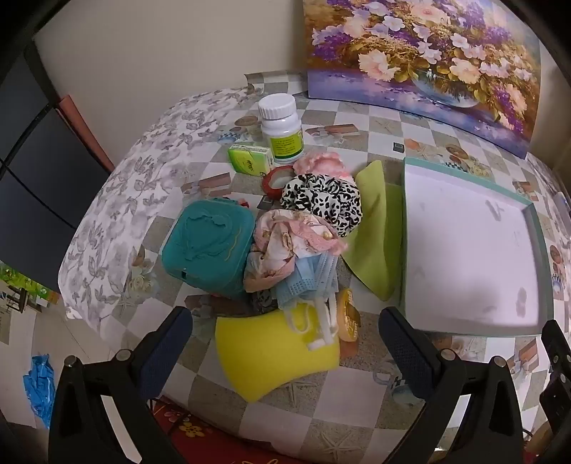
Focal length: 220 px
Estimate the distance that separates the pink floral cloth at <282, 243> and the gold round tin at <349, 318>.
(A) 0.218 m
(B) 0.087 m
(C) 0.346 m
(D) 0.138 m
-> (B) 0.087 m
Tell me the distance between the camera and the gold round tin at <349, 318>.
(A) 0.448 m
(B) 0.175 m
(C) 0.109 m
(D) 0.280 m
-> (B) 0.175 m
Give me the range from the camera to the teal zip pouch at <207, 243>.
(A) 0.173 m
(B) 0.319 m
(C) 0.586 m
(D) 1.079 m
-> (A) 0.173 m
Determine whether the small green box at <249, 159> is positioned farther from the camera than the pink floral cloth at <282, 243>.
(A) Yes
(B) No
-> (A) Yes
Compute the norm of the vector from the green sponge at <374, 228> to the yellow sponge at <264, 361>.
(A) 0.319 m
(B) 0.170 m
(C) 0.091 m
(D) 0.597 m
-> (B) 0.170 m
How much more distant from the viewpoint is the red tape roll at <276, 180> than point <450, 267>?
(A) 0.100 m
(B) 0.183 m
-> (A) 0.100 m
